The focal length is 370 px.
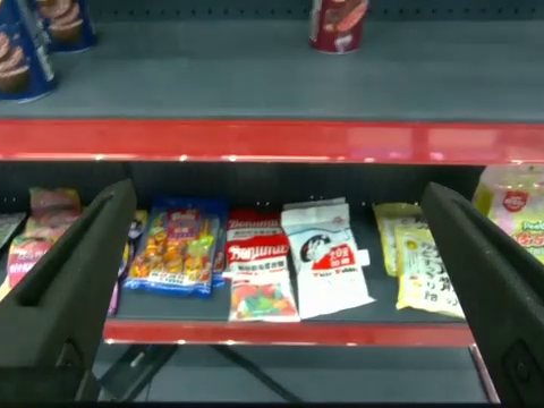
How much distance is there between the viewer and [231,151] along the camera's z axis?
0.373 metres

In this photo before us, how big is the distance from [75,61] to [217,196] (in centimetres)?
42.3

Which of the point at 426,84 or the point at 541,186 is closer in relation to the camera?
the point at 426,84

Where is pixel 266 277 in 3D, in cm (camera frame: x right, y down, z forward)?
(-1.1, 13.4, 68.0)

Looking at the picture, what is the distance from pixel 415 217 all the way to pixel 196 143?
59.8 cm

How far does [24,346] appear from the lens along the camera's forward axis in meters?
0.064

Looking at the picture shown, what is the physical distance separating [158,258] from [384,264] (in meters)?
0.440

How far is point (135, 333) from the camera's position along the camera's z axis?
636 millimetres

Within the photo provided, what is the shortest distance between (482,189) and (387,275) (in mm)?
231

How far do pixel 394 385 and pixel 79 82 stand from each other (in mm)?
974

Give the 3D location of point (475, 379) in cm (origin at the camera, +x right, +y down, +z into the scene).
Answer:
(52.4, 45.3, 98.0)

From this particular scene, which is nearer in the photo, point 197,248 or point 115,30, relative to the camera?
point 115,30

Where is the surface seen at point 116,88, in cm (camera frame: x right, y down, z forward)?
(-17.4, -12.7, 40.6)

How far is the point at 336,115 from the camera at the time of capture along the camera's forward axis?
1.214ft

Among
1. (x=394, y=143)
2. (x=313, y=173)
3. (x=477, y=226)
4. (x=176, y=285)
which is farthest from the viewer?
(x=313, y=173)

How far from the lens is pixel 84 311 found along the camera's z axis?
0.275 ft

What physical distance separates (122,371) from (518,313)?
101.9 cm

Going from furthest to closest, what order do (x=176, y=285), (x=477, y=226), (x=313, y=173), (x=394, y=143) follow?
(x=313, y=173)
(x=176, y=285)
(x=394, y=143)
(x=477, y=226)

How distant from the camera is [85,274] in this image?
3.35 inches

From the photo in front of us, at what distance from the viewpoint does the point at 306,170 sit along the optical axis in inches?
30.99

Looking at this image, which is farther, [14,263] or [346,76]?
[14,263]

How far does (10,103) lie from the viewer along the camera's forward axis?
379 millimetres

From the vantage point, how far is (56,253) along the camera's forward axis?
87 millimetres
